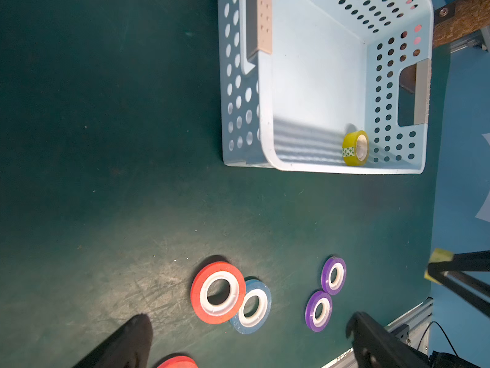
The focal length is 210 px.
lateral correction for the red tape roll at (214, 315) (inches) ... left 1.5
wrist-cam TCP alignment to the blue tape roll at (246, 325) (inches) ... left 0.3; down 5.3
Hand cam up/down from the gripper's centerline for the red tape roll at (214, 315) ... down
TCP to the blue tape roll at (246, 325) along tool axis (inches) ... 3.1
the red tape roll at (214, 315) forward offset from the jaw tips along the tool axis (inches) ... 2.6
